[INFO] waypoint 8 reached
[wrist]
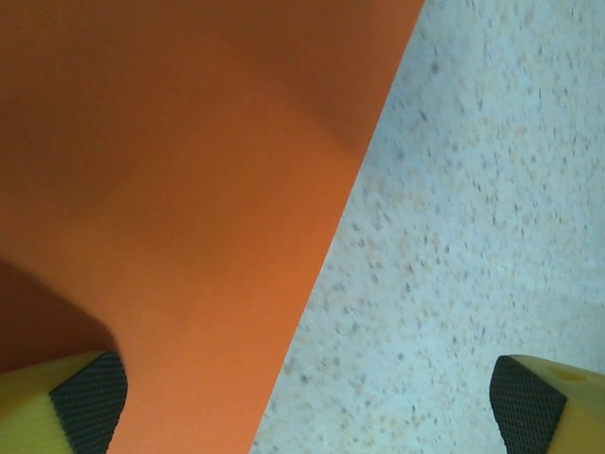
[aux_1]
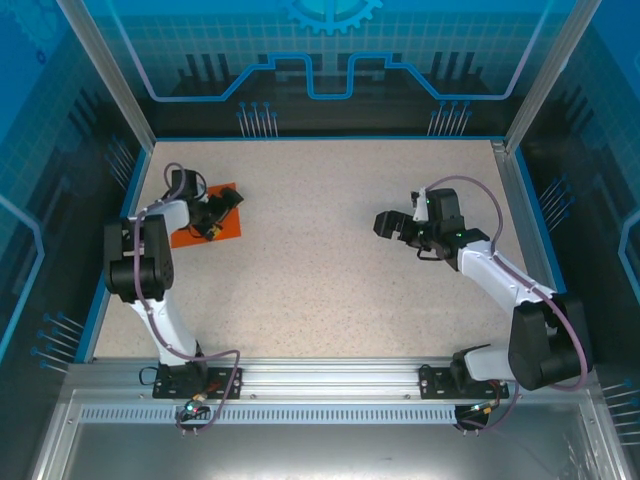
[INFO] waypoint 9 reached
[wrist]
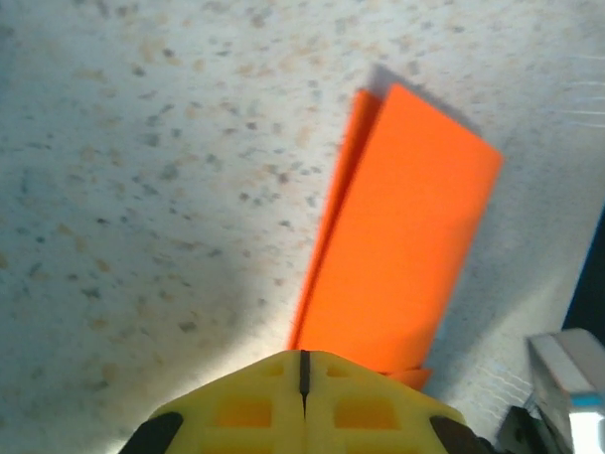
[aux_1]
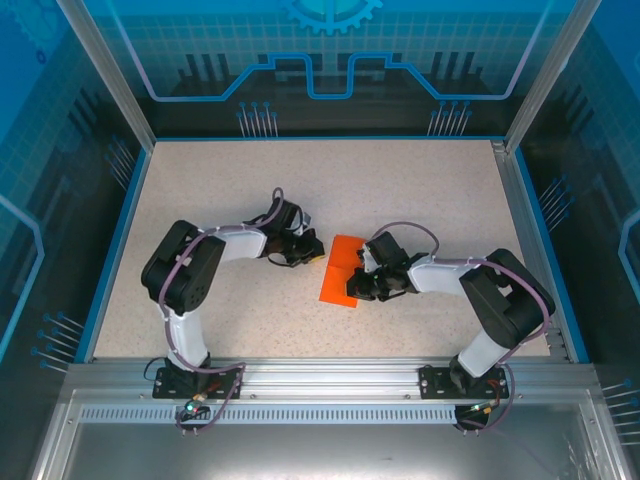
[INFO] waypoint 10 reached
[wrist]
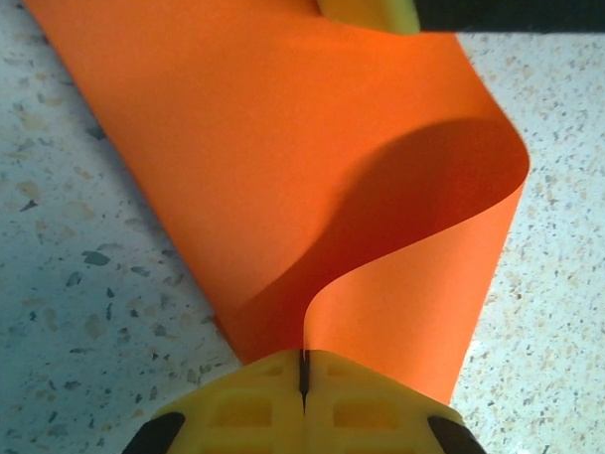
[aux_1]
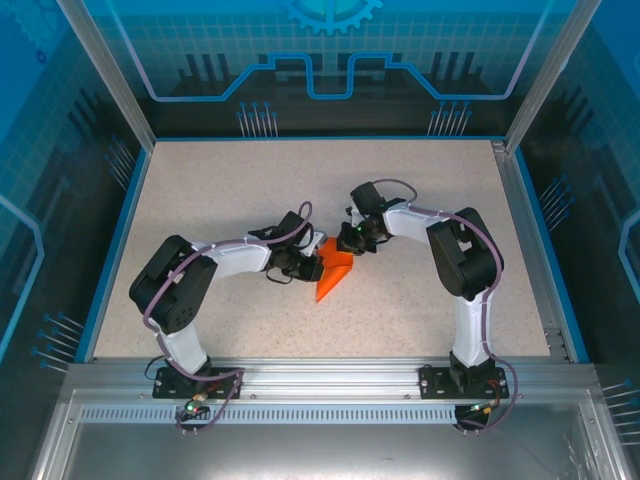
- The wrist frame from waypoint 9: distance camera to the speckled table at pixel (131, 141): 7cm
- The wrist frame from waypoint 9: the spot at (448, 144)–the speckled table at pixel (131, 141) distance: 12cm
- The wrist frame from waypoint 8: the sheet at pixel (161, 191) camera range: 9cm
